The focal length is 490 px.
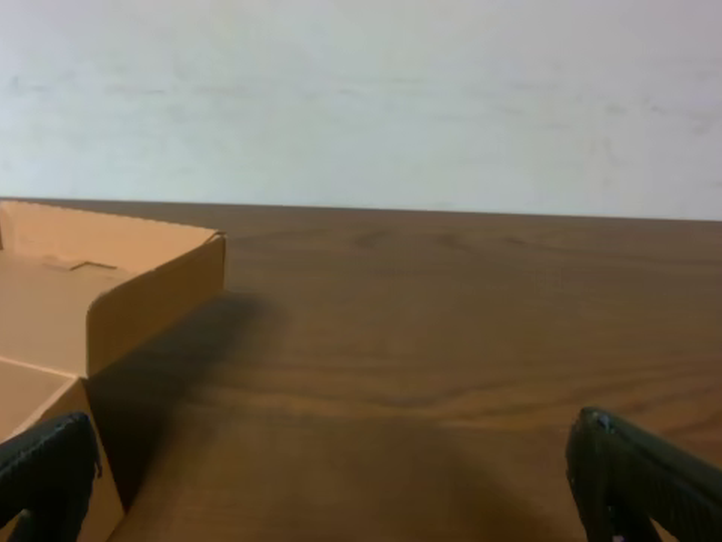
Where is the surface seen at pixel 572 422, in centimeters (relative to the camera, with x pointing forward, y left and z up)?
(32.9, -13.8, -9.9)

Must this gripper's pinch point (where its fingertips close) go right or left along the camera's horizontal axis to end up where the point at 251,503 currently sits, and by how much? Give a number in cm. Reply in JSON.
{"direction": "left", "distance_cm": 5.3}

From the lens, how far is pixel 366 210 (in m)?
0.618

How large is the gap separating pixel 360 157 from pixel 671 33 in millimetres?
344

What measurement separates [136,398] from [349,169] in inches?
14.62

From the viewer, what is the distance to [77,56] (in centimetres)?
53.6

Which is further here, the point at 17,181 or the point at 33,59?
the point at 17,181

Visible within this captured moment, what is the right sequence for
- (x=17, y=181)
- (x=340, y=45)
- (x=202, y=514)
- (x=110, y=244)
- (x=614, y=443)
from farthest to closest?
1. (x=17, y=181)
2. (x=340, y=45)
3. (x=110, y=244)
4. (x=202, y=514)
5. (x=614, y=443)

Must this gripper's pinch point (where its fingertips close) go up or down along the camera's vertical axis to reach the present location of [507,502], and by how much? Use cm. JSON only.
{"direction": "down", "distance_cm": 9.4}

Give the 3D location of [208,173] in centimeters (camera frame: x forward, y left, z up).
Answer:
(60.1, 19.2, 12.2)

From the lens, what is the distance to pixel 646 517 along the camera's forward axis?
7.8 cm

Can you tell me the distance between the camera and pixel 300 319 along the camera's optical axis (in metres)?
0.412

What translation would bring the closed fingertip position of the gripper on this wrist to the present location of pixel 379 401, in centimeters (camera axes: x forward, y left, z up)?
(24.2, -1.9, -5.5)

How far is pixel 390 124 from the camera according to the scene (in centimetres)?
56.9

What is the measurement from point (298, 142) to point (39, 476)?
540mm

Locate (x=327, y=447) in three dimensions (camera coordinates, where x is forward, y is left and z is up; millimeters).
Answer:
(301, 21, -109)

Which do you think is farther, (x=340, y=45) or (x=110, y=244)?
(x=340, y=45)

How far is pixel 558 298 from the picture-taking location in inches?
17.98

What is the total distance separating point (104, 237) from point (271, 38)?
316 mm

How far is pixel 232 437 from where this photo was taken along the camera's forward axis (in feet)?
0.994

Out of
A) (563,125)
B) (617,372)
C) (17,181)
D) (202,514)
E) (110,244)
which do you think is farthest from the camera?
(17,181)

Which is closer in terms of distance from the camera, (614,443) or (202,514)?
(614,443)

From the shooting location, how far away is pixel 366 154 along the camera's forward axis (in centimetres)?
58.7

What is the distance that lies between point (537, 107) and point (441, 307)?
0.277 meters

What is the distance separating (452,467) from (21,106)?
0.628m

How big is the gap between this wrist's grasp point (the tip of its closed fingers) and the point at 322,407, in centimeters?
24.2

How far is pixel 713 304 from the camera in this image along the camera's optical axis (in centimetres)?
46.0
